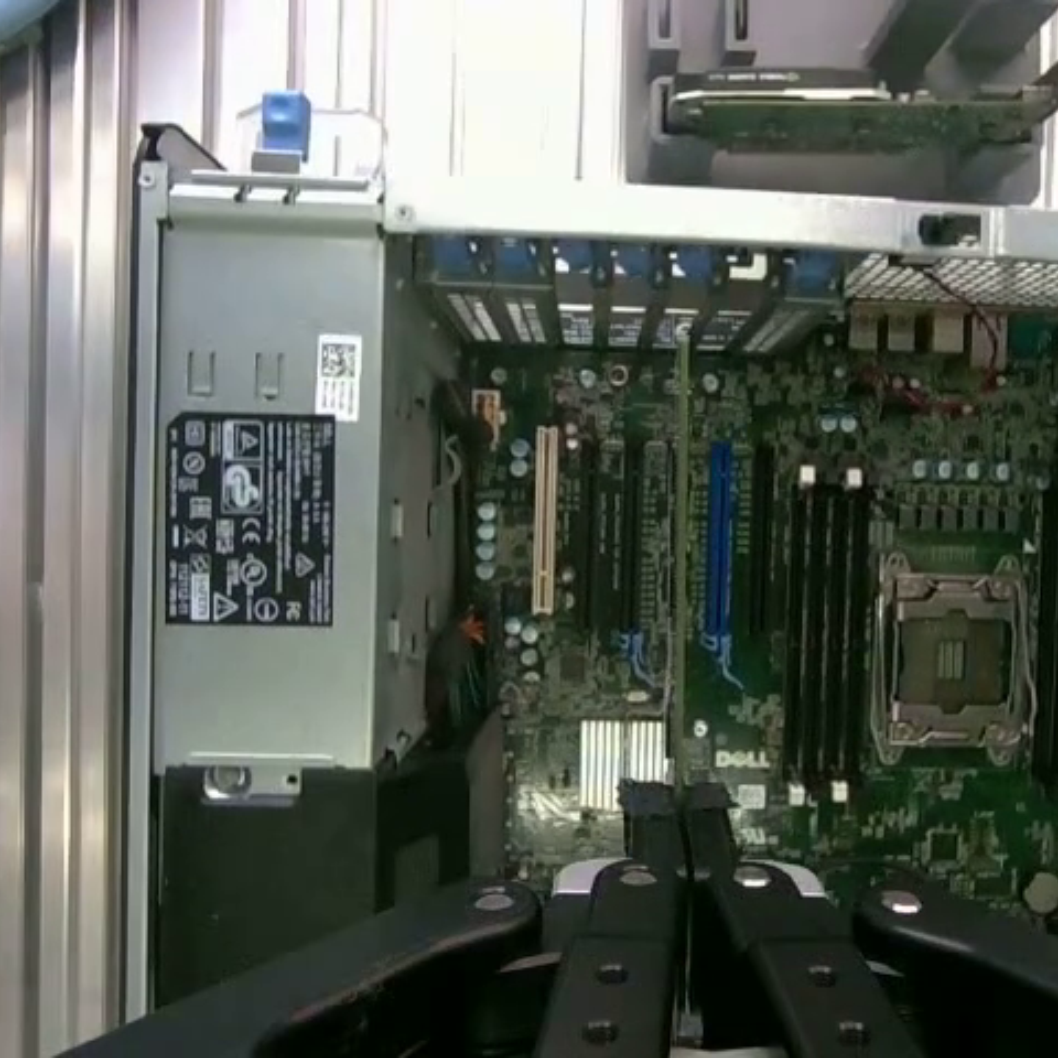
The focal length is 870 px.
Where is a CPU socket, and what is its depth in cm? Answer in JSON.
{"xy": [953, 629], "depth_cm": 42.1}
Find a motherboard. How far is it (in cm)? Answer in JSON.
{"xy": [805, 574], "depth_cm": 41.9}
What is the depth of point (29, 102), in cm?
41.4
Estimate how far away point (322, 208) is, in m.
0.257
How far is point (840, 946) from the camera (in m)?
0.090
